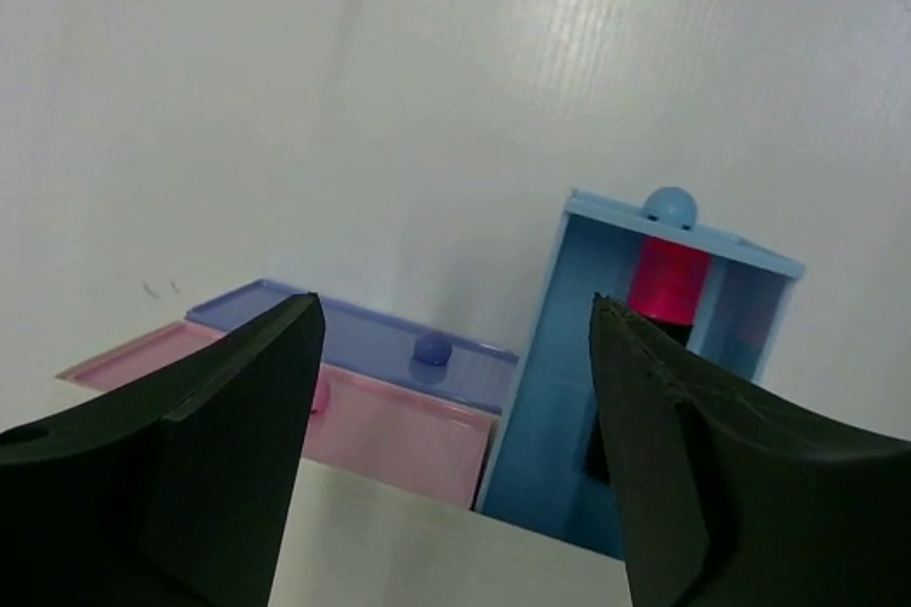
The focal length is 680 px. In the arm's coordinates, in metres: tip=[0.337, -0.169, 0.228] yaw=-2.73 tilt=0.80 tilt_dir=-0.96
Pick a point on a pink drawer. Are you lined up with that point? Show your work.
Pink drawer: at (168, 345)
Spot straight below the gripper: (547, 225)
Gap right in the image ≈ -0.153 m
Gap up in the image ≈ -0.043 m
Image right, in the arm's axes = (cos(yaw), sin(yaw)) = (cos(-2.73), sin(-2.73)) = (-0.916, -0.400)
Image up, in the arm's axes = (-sin(yaw), cos(yaw)) = (0.400, -0.916)
Move = gap right * image right + gap up * image up = -0.153 * (-0.916, -0.400) + (-0.043) * (0.400, -0.916) = (0.123, 0.101) m
New position = tip + move = (0.337, -0.169) + (0.123, 0.101) = (0.460, -0.068) m
Distance to move = sqrt(0.123^2 + 0.101^2) = 0.159 m
Lined up (within 0.02 m)? 0.159 >= 0.02, so no
